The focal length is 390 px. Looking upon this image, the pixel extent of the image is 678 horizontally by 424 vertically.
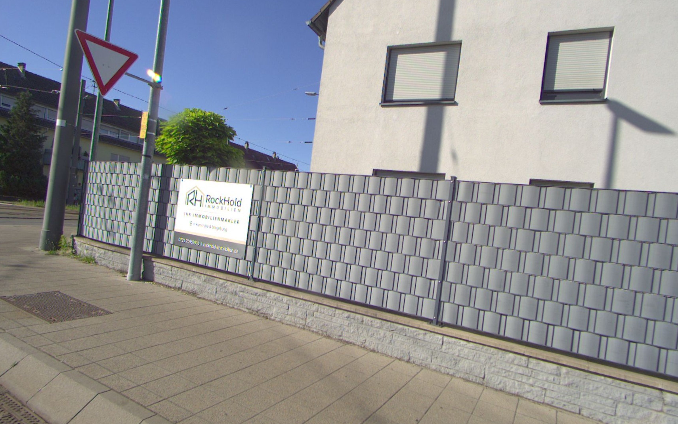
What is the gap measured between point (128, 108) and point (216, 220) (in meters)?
50.5

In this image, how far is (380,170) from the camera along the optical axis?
9692 millimetres

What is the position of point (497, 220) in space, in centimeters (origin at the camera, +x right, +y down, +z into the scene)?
(154, 8, 378)

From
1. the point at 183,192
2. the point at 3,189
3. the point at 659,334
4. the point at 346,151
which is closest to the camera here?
the point at 659,334

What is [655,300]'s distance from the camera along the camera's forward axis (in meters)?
3.14

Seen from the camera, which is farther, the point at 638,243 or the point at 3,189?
the point at 3,189

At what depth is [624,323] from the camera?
10.5 ft

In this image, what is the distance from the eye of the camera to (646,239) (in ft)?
10.5

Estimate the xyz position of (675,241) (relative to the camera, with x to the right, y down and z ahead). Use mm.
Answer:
(2683, 231, 3100)

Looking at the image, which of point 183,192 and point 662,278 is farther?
point 183,192

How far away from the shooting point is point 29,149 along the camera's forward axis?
103 ft

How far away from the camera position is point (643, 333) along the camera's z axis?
314cm

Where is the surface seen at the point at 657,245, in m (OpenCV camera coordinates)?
(2.56, 0.26, 3.13)

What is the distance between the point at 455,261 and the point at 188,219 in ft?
13.2

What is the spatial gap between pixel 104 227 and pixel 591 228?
7355 mm

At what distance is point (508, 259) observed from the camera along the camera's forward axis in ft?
12.1

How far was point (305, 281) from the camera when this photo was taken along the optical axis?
4779mm

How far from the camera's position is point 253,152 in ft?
225

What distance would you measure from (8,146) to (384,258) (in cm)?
3710

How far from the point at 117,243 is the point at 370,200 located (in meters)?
4.84

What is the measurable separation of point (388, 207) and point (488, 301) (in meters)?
1.39

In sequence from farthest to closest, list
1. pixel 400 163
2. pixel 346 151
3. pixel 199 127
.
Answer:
pixel 346 151
pixel 400 163
pixel 199 127
